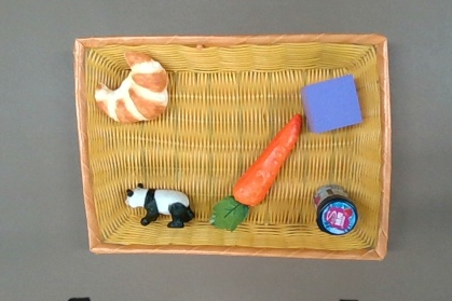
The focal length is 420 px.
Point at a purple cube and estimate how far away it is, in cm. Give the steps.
Position in the image: (331, 103)
Opposite edges: (304, 111), (358, 98)
Apparent size = √((358 - 304)² + (111 - 98)²) = 56 px
True size ≈ 6.6 cm
Depth = focal length · true size / apparent size = 420 · 6.6 / 56 = 49.5 cm
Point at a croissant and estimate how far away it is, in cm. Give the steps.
Position in the image: (140, 99)
Opposite edges: (113, 118), (159, 64)
Apparent size = √((159 - 113)² + (118 - 64)²) = 71 px
True size ≈ 9.6 cm
Depth = focal length · true size / apparent size = 420 · 9.6 / 71 = 56.8 cm
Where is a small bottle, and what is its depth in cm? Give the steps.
Position in the image: (337, 213)
Opposite edges: (317, 212), (354, 206)
Apparent size = √((354 - 317)² + (212 - 206)²) = 37 px
True size ≈ 4.4 cm
Depth = focal length · true size / apparent size = 420 · 4.4 / 37 = 49.9 cm
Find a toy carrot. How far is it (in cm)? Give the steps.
Position in the image: (252, 186)
Opposite edges: (217, 227), (300, 131)
Apparent size = √((300 - 217)² + (227 - 131)²) = 127 px
True size ≈ 17.2 cm
Depth = focal length · true size / apparent size = 420 · 17.2 / 127 = 56.9 cm
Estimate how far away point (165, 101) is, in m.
0.565
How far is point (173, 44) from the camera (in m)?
0.529
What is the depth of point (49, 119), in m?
0.609
